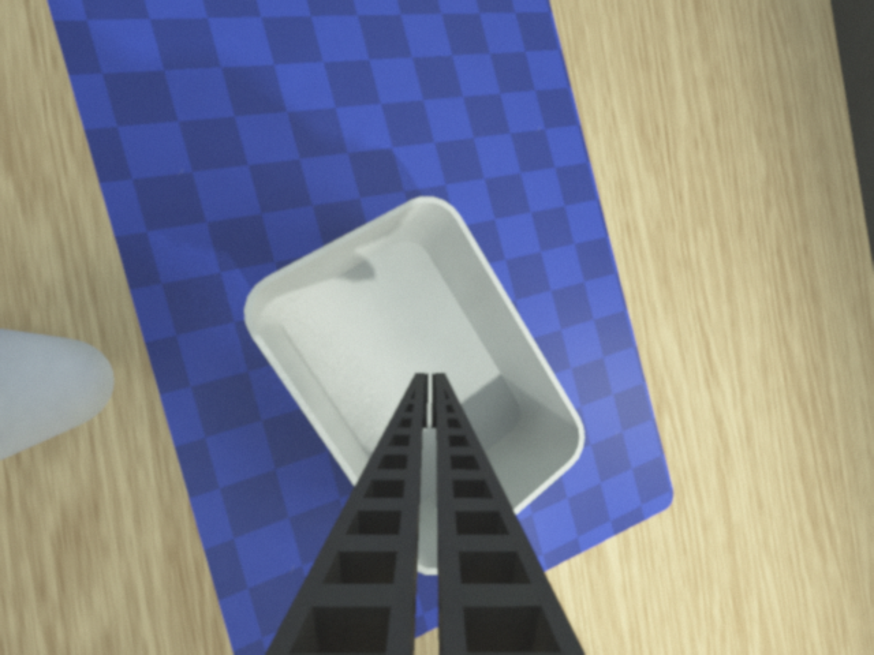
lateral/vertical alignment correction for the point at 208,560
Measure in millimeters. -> left by 129; down by 122
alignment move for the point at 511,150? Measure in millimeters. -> right by 62; up by 109
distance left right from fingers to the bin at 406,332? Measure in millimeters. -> left by 17
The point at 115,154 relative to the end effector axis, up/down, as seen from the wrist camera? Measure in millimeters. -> up by 98
